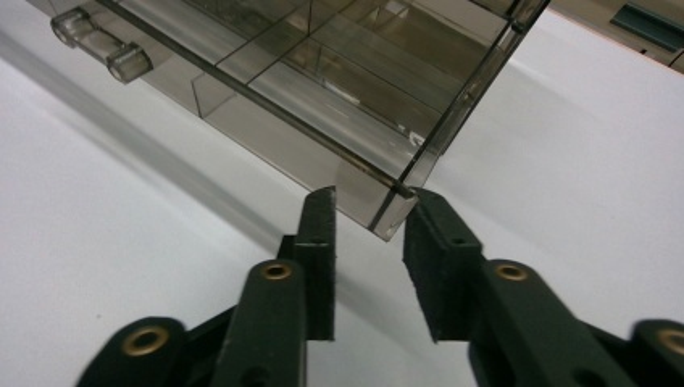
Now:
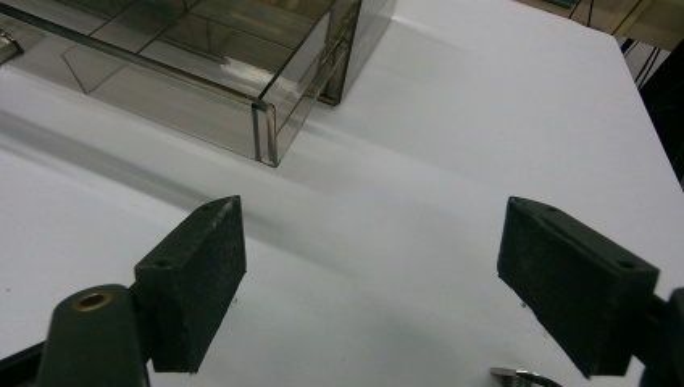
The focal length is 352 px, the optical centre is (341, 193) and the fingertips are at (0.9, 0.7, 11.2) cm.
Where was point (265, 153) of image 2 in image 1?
[382, 227]
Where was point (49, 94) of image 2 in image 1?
[155, 95]
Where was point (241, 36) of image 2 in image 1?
[343, 61]
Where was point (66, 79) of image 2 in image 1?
[188, 102]
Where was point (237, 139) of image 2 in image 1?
[357, 207]
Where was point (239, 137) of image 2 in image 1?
[359, 206]
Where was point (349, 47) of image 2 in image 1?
[472, 104]
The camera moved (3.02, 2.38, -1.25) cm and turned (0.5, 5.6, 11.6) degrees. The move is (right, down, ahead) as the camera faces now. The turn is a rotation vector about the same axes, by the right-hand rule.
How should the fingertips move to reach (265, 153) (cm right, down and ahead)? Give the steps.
In image 1: (382, 227)
Lens distortion: small
Corrected for the turn = (382, 227) rotated by (-0.5, -5.6, -11.6) degrees = (354, 224)
Disparity in x = 354 - 265 = 89 px
Pixels from centre = 354 - 341 = 13 px
Depth = (focal length * move right - pixels from centre * move ahead) / disparity = (352 * 3.02 - 13 * (-1.25)) / 89 = (1063.04 - (-16.25)) / 89 = 1079.29 / 89 = 12.1 cm
Right of the camera = (x - centre x) * depth / focal length = (265 - 341) * 12.1 / 352 = -2.6 cm
Down from the camera = (y - centre y) * depth / focal length = (153 - 193) * 12.1 / 352 = -1.4 cm
Offset = (right, down, depth) - fingertips = (-2.6, -1.4, 12.1) - (0.9, 0.7, 11.2) = (-3.5, -2.1, 0.9) cm
Between the fingers? maybe
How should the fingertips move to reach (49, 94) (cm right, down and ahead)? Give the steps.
In image 1: (155, 95)
Lens distortion: small
Corrected for the turn = (155, 95) rotated by (-0.5, -5.6, -11.6) degrees = (92, 138)
Disparity in y = 138 - 94 = 44 px
Pixels from centre = 138 - 193 = -55 px
Depth = (focal length * move down - pixels from centre * move ahead) / disparity = (352 * 2.38 - (-55) * (-1.25)) / 44 = (837.76 - 68.75) / 44 = 769.01 / 44 = 17.5 cm
Right of the camera ~ -14.7 cm
Down from the camera ~ -5.0 cm
Offset = (right, down, depth) - fingertips = (-14.7, -5.0, 17.5) - (0.9, 0.7, 11.2) = (-15.6, -5.7, 6.3) cm
Between the fingers? no
